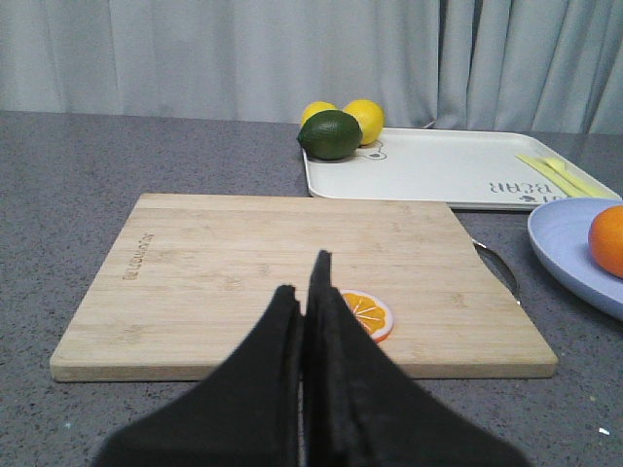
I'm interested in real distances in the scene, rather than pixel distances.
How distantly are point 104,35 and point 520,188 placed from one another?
635 millimetres

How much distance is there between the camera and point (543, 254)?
42.0 centimetres

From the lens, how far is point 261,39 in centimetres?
74.7

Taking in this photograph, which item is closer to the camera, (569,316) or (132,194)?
(569,316)

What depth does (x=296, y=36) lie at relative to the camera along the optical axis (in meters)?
0.750

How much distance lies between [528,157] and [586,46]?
0.258m

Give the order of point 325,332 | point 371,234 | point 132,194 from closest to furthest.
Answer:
point 325,332 < point 371,234 < point 132,194

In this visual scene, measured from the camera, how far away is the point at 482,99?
0.826m

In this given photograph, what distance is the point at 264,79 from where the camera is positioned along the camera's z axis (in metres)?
0.779

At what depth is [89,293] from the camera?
0.354 metres

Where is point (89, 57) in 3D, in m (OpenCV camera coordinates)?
(-0.342, -0.236, 0.738)

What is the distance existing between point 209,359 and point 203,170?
1.143 feet

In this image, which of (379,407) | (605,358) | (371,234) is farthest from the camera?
(371,234)

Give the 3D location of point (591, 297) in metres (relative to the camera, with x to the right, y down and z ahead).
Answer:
(0.221, 0.068, 0.382)

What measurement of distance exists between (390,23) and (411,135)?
0.176 m

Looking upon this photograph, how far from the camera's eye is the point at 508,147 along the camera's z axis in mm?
761

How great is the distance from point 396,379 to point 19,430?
280mm

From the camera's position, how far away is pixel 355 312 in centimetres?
34.7

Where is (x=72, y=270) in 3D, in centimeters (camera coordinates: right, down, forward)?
(-20.1, 5.0, 40.4)

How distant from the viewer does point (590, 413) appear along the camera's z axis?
305mm

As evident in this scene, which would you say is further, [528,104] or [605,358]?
[528,104]

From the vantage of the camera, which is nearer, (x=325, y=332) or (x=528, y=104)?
(x=325, y=332)

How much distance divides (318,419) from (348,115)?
590mm
